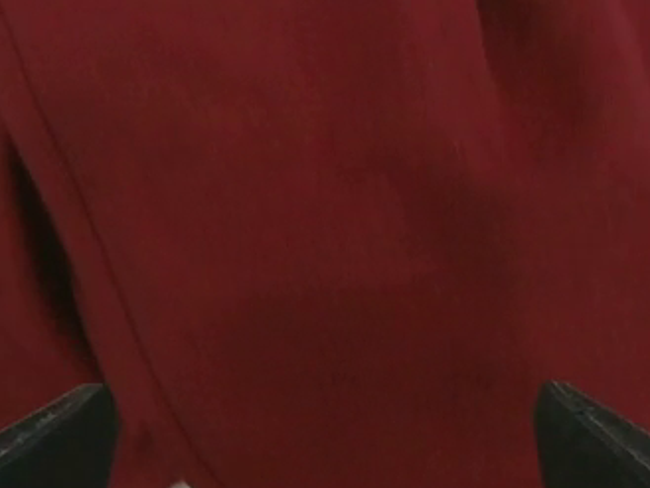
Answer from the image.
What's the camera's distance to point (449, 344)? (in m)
0.199
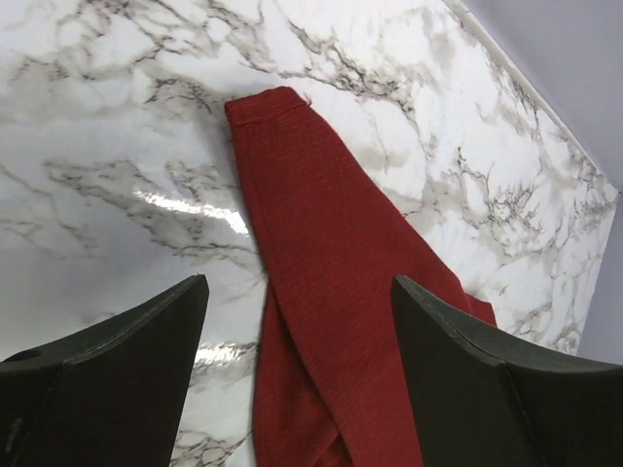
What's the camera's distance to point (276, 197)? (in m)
0.185
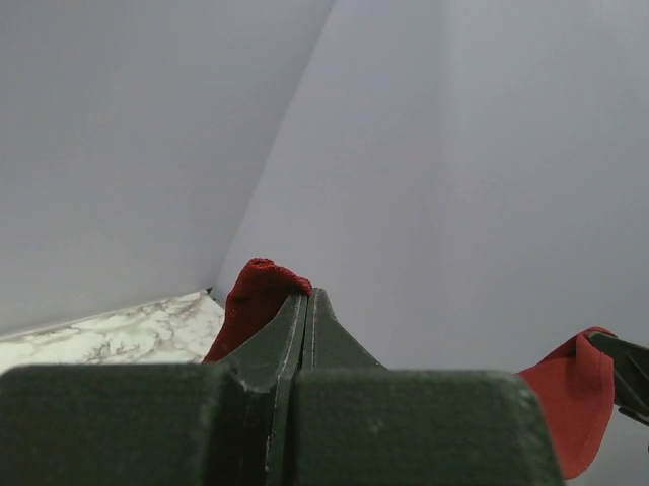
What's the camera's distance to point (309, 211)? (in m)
0.938
